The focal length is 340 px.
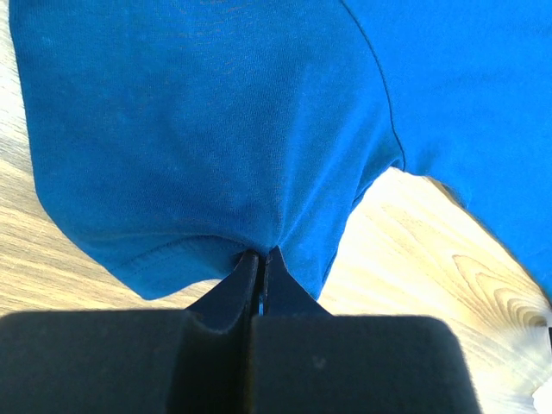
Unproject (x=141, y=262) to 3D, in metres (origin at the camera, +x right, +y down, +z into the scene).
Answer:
(-0.065, 0.025, 0.160)

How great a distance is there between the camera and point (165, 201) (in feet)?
0.490

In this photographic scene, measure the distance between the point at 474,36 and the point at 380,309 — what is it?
18.9cm

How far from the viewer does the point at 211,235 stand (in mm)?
152

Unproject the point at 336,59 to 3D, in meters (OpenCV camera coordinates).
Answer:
(0.027, -0.069, 0.153)

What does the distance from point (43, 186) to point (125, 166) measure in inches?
1.28

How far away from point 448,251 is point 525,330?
0.220m

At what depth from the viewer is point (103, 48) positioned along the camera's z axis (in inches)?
4.78

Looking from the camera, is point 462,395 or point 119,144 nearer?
point 462,395

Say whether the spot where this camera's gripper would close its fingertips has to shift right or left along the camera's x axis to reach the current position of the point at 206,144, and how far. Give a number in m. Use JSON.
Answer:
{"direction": "left", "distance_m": 0.025}

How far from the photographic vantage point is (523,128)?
0.224 metres

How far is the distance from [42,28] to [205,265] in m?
0.110

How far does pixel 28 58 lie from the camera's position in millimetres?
116

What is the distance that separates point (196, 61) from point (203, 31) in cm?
1.2

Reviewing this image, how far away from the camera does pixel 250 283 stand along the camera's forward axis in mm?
101

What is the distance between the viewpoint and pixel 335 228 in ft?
0.627

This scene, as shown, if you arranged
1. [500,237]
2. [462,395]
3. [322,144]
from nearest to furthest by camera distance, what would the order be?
[462,395]
[322,144]
[500,237]

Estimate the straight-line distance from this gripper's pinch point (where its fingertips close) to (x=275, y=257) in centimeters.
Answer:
2.1

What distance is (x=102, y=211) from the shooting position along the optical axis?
0.143m

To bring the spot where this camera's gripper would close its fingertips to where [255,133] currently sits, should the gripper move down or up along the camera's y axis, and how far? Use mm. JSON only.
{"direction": "up", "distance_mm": 54}

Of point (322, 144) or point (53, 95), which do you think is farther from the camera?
point (322, 144)

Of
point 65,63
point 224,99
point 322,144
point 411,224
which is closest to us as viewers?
point 65,63

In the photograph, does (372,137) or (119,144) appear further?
(372,137)

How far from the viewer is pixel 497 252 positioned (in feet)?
0.935

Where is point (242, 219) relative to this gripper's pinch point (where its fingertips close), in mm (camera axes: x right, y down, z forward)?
(-10, -15, 7)

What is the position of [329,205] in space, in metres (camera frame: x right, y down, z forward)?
(0.027, -0.003, 0.182)

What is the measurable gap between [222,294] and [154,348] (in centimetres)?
6.0
